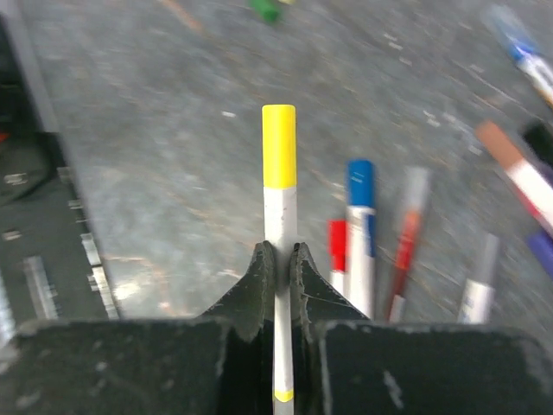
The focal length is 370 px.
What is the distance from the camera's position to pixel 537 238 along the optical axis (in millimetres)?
207

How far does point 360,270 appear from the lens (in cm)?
24.0

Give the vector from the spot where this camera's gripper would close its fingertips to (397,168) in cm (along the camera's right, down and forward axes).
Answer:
(7.8, -4.4, 9.7)

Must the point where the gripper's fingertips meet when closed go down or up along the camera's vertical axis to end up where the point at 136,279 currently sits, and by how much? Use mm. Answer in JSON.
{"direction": "down", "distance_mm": 43}

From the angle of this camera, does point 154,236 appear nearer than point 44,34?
Yes

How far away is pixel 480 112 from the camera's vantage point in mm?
231

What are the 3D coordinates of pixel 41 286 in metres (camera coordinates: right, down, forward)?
(-0.215, 0.072, 0.347)

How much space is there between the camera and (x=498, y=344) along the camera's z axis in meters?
0.032

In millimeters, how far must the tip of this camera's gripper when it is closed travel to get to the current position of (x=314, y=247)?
117

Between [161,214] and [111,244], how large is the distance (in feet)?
0.186

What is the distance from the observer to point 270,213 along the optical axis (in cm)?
13.8

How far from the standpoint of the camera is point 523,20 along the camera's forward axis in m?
0.227

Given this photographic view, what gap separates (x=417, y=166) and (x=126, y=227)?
0.238 metres

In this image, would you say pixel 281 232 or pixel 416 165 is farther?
pixel 416 165

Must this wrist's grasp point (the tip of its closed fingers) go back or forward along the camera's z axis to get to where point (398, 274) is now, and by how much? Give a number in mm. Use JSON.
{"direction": "forward", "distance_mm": 91}

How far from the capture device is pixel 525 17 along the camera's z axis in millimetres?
226

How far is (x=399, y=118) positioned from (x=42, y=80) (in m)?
0.340

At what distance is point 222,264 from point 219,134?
0.334 feet

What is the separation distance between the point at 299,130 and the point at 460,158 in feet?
0.365

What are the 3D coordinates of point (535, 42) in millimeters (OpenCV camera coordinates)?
(159, -101, 222)

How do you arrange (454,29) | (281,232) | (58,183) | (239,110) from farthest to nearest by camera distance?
(58,183) → (239,110) → (454,29) → (281,232)

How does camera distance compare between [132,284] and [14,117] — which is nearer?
[132,284]

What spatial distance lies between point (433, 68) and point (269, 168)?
17.0cm

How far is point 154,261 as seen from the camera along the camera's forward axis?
30.9 centimetres

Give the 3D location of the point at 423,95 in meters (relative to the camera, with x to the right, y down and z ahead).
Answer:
(0.098, -0.074, 0.244)

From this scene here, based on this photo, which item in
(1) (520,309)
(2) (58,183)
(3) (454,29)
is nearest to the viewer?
(1) (520,309)

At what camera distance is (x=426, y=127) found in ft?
0.796
